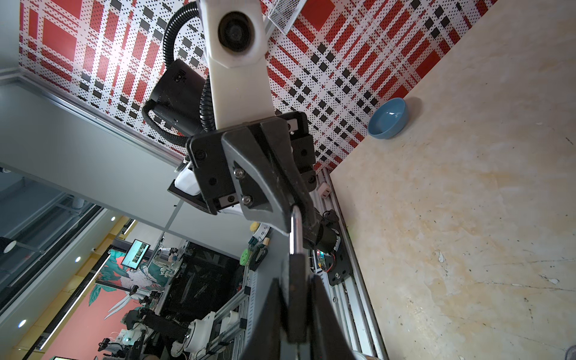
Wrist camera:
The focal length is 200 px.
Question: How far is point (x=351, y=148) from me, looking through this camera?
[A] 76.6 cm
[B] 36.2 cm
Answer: [A] 76.6 cm

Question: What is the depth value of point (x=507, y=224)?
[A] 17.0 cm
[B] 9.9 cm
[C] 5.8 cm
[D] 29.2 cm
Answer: [D] 29.2 cm

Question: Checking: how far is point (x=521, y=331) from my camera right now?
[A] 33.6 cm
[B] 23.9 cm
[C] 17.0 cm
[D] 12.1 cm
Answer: [B] 23.9 cm

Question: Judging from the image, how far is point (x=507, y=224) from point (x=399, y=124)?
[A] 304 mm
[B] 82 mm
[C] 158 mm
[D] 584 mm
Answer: [A] 304 mm

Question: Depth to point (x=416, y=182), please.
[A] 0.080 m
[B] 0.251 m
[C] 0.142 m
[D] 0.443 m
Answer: [D] 0.443 m

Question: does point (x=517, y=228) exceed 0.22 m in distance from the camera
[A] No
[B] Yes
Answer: [B] Yes

